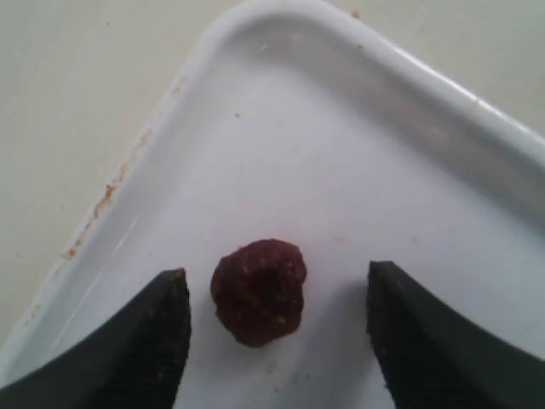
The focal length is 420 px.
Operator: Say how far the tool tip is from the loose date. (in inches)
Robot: 0.3 inches
